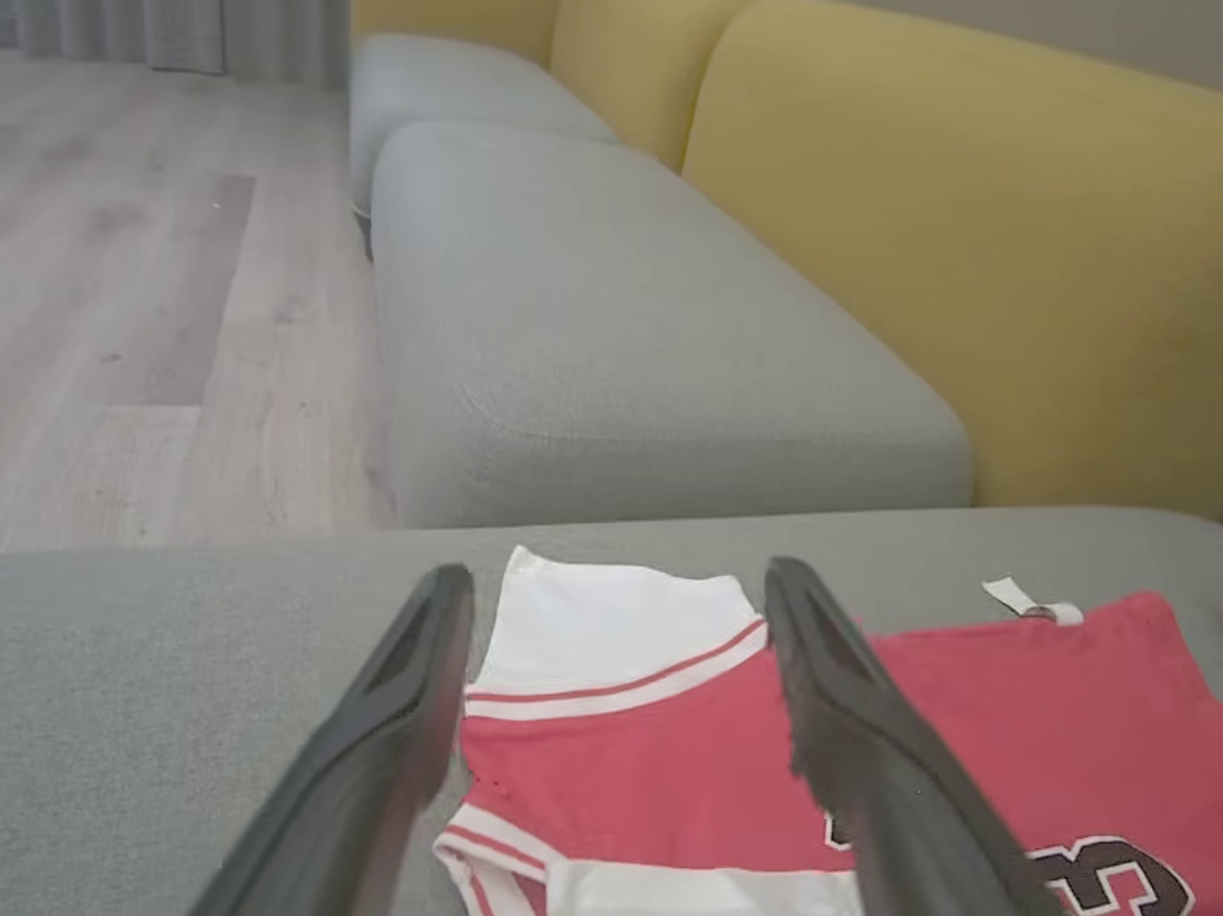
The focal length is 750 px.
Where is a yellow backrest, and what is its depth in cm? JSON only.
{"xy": [1112, 242], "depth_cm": 70.5}
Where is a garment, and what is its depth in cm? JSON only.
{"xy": [639, 845], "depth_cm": 29.4}
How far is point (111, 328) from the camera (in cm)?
127.4
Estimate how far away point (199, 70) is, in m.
2.991
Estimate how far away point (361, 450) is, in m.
1.141
